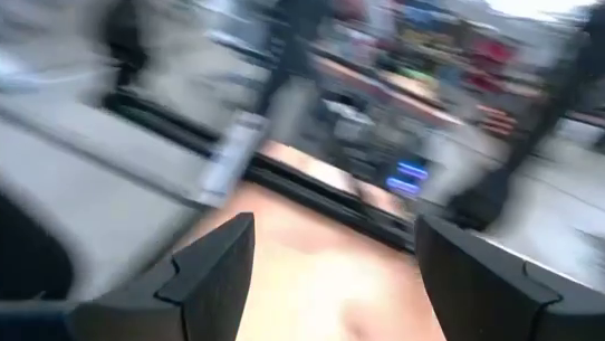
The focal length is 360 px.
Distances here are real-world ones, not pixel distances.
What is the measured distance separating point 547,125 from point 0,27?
134.75 inches

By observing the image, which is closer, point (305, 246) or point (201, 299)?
point (201, 299)

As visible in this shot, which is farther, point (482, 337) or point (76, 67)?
point (76, 67)

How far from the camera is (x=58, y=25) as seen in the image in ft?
9.904

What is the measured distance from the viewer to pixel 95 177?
1.639 meters

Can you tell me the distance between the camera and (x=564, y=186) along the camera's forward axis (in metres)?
4.854

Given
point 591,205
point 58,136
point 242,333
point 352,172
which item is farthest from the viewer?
point 591,205

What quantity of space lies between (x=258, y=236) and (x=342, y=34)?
210.9 cm

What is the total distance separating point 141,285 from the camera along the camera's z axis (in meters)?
0.064

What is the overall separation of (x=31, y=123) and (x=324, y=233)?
1.914m

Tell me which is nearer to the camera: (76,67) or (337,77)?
(337,77)

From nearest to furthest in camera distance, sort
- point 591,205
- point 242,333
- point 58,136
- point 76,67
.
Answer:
point 242,333 → point 58,136 → point 76,67 → point 591,205

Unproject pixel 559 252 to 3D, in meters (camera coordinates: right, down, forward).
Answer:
(2.169, 0.686, 3.019)

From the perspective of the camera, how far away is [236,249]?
8.4cm

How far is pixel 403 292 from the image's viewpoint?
502 mm

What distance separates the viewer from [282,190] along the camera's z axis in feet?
1.957

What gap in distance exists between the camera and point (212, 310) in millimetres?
70

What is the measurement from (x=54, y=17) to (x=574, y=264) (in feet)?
15.922

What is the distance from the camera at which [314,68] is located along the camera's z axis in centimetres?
51.9

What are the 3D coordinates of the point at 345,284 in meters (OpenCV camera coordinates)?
(0.056, 0.147, 0.471)

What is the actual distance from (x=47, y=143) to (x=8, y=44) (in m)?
1.314

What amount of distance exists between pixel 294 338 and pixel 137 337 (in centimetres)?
36.1

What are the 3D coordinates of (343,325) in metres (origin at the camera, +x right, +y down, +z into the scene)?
(0.046, 0.176, 0.411)
